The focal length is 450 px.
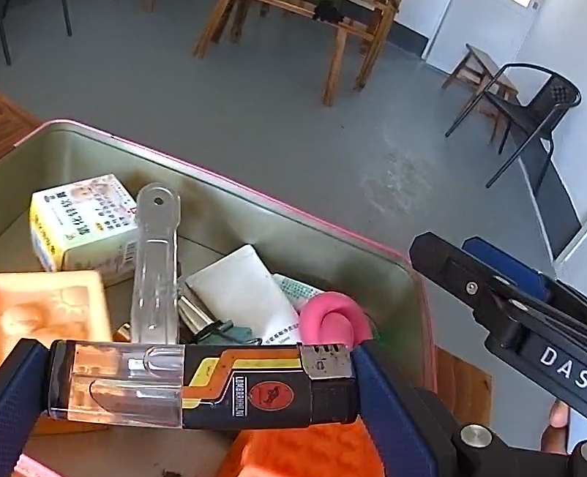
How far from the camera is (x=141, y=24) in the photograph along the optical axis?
2.402 meters

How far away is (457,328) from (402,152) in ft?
3.567

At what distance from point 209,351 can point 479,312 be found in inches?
4.36

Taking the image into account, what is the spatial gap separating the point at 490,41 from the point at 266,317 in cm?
433.9

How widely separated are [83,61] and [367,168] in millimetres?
1441

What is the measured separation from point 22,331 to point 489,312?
174 millimetres

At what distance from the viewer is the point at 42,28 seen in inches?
79.08

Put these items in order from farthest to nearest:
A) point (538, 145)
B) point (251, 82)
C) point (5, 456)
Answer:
point (538, 145), point (251, 82), point (5, 456)

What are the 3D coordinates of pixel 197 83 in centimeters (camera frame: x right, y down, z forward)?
(-44.4, -74.4, 204.7)

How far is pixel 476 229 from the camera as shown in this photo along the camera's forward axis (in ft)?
6.686

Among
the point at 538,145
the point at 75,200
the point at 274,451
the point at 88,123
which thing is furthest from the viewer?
the point at 538,145

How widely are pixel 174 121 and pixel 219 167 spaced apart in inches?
12.75

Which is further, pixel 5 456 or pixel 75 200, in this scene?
pixel 75 200

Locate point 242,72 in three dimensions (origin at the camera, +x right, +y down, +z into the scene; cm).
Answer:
(-25.1, -89.4, 231.3)

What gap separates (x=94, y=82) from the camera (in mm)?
1775

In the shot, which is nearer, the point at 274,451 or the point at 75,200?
the point at 274,451

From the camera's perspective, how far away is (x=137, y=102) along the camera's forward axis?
1776 millimetres

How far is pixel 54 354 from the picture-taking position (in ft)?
0.317

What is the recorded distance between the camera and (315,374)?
0.357ft

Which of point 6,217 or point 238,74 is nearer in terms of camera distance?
point 6,217

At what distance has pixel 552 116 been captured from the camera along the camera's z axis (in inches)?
95.54

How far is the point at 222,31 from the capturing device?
265.6 cm

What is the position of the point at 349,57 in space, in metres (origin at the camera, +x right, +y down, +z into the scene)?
(0.456, -1.319, 3.153)
